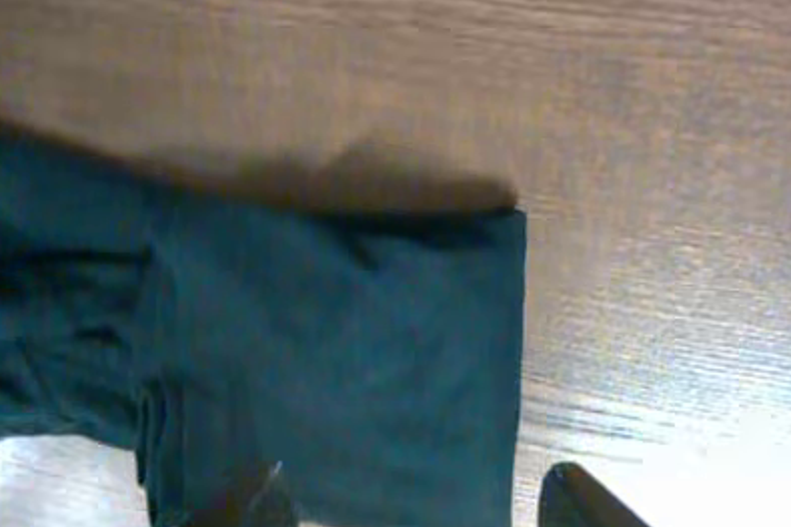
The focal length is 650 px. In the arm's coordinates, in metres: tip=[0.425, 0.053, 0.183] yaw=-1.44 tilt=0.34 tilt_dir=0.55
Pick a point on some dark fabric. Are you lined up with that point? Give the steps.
Dark fabric: pixel (39, 293)
Where the gripper would land: (475, 293)
Offset right in the picture ≈ -0.195 m
Offset up in the picture ≈ -0.006 m
Picture right, in the arm's axes = (cos(yaw), sin(yaw)) = (cos(-1.44), sin(-1.44)) = (0.130, -0.991)
Picture up, in the arm's axes = (-sin(yaw), cos(yaw)) = (0.991, 0.130)
Move = offset right * picture right + offset up * picture up = -0.195 * (0.130, -0.991) + (-0.006) * (0.991, 0.130) = (-0.031, 0.192) m
Goal = tip + move = (0.425, 0.053) + (-0.031, 0.192) = (0.394, 0.245) m
Length of the move = sqrt((-0.031)^2 + 0.192^2) = 0.194 m
Lined up (within 0.02 m)? 0.194 >= 0.02, so no
